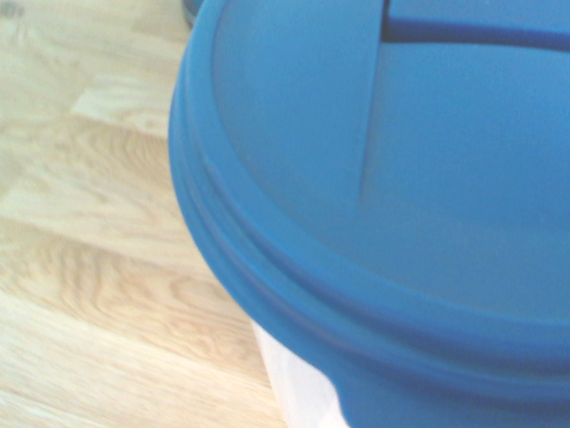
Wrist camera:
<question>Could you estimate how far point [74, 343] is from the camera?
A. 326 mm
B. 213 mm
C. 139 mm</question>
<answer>A.</answer>
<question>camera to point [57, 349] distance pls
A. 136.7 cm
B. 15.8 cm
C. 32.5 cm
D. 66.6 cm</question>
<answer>C.</answer>
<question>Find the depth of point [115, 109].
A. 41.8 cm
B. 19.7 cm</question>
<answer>A.</answer>
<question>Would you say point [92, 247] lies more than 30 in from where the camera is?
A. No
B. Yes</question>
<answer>A.</answer>
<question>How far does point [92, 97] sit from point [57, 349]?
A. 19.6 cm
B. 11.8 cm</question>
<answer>A.</answer>
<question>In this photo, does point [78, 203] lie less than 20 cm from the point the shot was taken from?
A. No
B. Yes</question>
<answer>A.</answer>
